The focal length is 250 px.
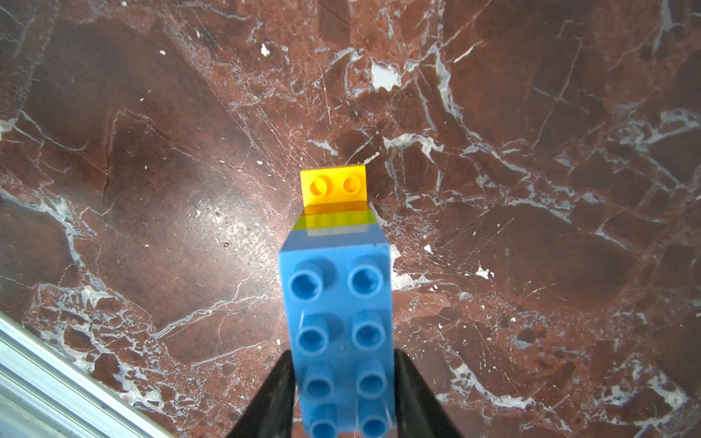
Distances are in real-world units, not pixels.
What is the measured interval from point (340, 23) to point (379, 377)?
7.01 inches

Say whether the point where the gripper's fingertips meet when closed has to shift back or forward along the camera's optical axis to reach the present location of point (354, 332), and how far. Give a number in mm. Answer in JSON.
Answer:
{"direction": "back", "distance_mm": 24}

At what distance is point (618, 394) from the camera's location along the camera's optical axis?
231 millimetres

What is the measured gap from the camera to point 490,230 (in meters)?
0.189

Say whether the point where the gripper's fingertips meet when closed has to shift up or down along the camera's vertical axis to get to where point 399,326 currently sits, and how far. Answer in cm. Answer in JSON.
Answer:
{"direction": "down", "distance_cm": 3.4}

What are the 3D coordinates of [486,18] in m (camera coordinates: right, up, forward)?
(0.090, 0.118, 0.154)

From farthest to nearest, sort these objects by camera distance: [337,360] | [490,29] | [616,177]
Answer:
[616,177] > [490,29] > [337,360]

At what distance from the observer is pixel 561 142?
17.4cm

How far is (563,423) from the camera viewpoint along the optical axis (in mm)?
239

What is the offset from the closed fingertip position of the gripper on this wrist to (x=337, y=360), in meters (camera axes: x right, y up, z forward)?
(-0.002, 0.010, -0.018)

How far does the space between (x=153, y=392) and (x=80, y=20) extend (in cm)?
27.0

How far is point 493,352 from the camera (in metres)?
0.217

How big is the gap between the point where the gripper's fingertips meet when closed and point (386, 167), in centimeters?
12.2

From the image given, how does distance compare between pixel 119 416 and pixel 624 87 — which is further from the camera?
pixel 119 416

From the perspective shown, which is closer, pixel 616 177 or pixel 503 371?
pixel 616 177

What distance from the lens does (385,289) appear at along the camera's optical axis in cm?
7.1

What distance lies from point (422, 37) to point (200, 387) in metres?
0.312

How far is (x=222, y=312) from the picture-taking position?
0.203 metres

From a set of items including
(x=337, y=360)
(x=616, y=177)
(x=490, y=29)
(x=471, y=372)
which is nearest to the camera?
(x=337, y=360)

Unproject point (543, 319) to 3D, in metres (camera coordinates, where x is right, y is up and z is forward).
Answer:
(0.171, -0.078, 0.210)

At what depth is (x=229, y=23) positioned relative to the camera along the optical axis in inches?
6.02

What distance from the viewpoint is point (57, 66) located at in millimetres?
157

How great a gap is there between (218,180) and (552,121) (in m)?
0.236

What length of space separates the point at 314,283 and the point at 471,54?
0.172m

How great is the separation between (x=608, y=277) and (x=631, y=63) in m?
0.147

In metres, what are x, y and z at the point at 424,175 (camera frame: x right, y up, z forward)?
(0.059, 0.030, 0.178)

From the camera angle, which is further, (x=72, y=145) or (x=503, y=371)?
(x=503, y=371)
